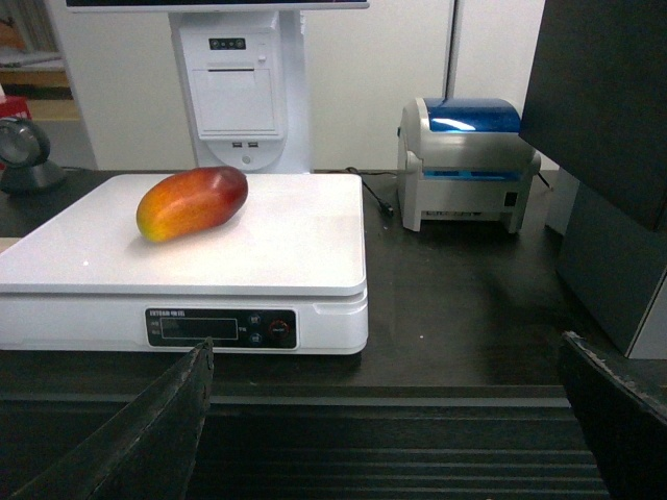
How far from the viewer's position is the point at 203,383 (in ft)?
0.303

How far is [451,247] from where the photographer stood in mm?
590

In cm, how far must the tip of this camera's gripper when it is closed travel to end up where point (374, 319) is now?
35.4

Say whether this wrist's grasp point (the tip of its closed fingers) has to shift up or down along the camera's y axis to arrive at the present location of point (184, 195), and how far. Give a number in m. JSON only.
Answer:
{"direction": "up", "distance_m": 0.084}

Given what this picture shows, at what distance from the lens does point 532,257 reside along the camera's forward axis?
1.851 ft

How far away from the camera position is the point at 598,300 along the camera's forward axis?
0.438 metres

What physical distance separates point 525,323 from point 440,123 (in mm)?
290

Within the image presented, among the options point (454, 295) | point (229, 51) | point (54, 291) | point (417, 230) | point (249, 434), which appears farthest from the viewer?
point (417, 230)

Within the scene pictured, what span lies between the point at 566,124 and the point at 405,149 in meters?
0.255

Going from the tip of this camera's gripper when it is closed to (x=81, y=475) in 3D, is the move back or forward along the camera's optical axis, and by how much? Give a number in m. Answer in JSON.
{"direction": "back", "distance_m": 0.040}

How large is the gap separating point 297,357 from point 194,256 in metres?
0.136

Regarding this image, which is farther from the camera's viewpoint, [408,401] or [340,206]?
[340,206]

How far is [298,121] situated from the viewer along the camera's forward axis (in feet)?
2.062

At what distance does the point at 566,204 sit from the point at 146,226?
55.6 cm

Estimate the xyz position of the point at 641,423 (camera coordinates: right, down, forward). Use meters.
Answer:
(0.054, 0.029, 0.074)

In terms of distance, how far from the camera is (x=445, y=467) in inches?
16.63

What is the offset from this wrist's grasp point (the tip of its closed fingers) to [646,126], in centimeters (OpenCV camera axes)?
(20.2, -11.4, 18.4)

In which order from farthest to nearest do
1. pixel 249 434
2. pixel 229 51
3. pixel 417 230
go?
pixel 417 230 > pixel 229 51 > pixel 249 434

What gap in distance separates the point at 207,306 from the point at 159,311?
0.042 m

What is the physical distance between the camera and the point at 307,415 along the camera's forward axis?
1.265ft

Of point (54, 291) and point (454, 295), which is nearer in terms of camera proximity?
point (54, 291)

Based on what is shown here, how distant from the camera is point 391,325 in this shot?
0.443m

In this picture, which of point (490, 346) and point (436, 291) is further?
point (436, 291)

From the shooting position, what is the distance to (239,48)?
0.549 m

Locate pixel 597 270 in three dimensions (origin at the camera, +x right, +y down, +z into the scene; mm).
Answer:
(274, 12, 441)

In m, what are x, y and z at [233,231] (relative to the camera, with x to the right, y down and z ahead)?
(-0.110, -0.028, 0.438)

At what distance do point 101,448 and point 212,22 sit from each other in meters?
0.592
